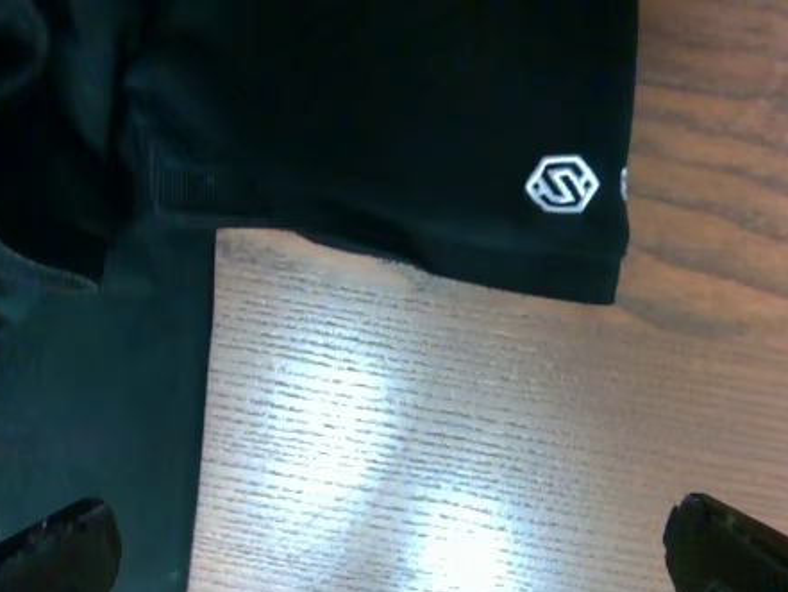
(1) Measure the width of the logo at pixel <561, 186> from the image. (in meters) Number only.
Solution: 0.018
